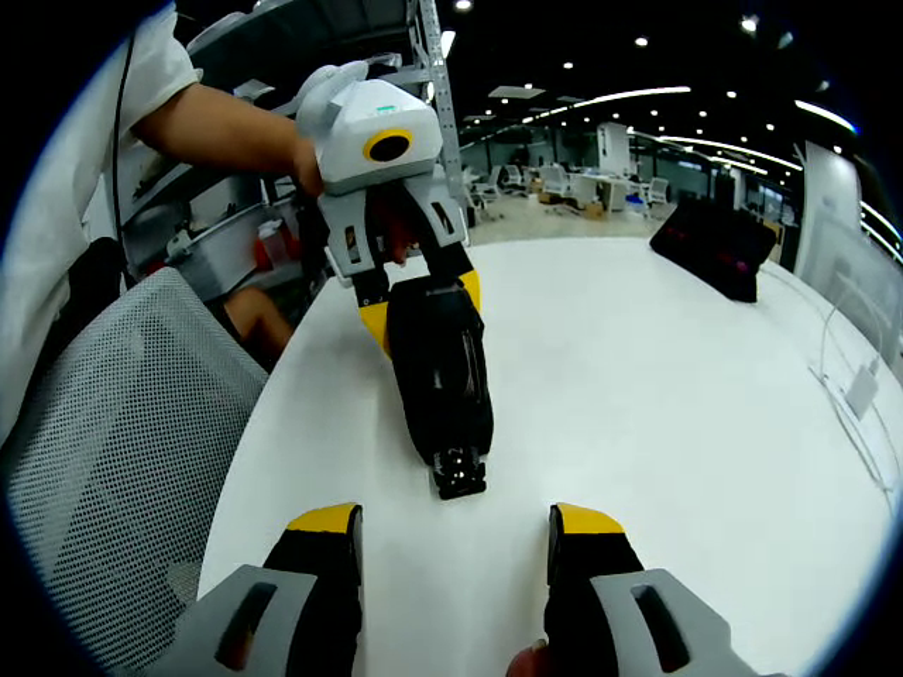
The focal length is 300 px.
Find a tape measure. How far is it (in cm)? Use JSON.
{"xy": [440, 373], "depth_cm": 13.6}
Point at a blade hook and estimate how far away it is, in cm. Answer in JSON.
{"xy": [462, 473], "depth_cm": 14.2}
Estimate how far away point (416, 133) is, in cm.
12.5
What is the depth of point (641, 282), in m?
0.318
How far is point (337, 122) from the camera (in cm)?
10.8
